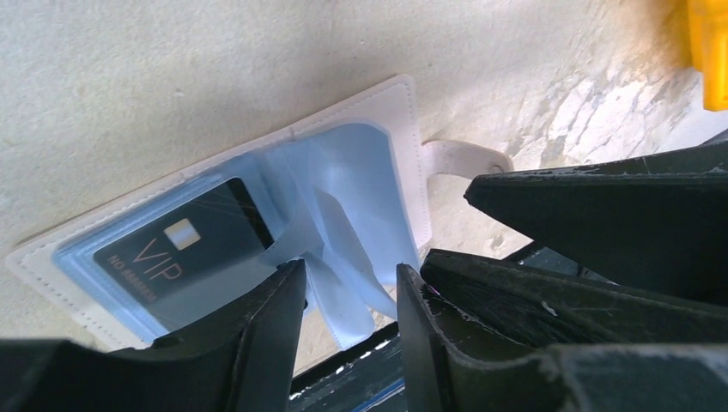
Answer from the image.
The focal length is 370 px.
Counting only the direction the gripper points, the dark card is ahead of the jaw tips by 0.6 centimetres.
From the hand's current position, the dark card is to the left.
